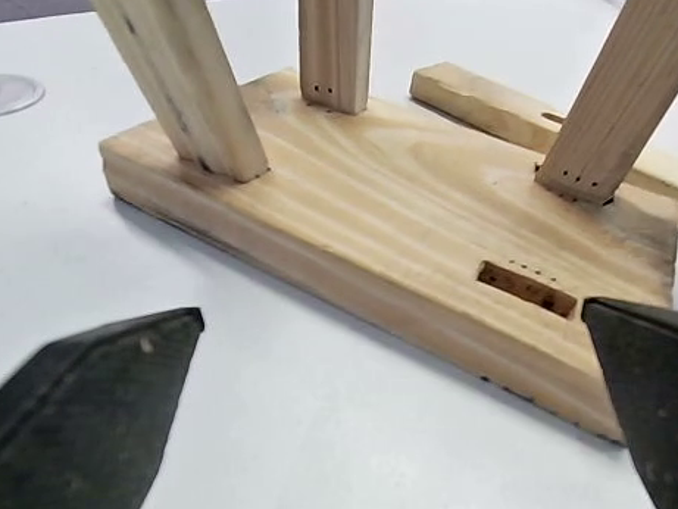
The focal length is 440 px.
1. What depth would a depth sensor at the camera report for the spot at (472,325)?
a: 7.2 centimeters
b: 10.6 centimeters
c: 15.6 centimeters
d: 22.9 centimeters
c
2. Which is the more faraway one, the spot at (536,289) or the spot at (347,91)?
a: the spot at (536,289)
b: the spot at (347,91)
b
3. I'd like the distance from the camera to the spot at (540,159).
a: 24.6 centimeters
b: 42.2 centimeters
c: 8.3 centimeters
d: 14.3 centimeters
a
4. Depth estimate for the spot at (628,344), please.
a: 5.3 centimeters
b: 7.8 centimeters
b
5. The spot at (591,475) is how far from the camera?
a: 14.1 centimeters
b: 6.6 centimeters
a
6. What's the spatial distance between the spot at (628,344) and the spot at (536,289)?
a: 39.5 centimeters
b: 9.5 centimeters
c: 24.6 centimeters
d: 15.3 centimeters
b
